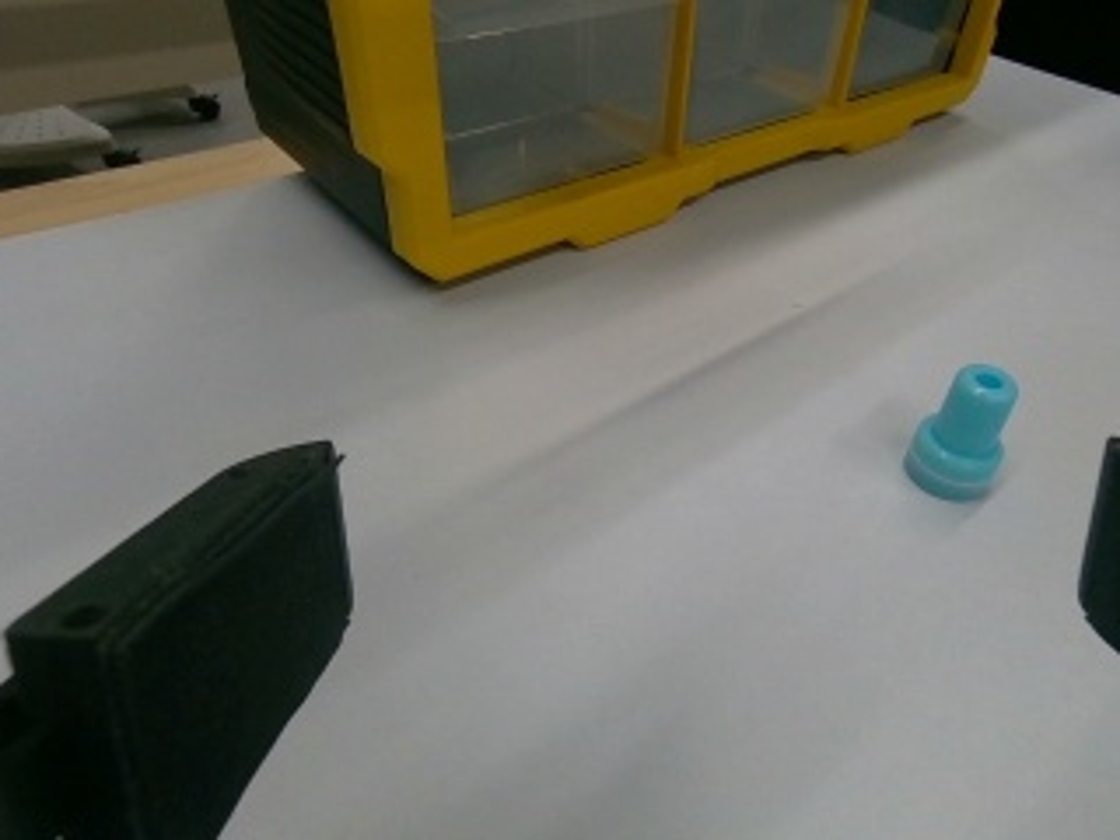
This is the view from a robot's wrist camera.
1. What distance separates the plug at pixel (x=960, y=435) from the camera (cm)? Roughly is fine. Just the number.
22
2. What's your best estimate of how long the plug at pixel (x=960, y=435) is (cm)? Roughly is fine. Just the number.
4
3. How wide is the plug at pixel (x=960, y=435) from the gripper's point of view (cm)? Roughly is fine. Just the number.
2
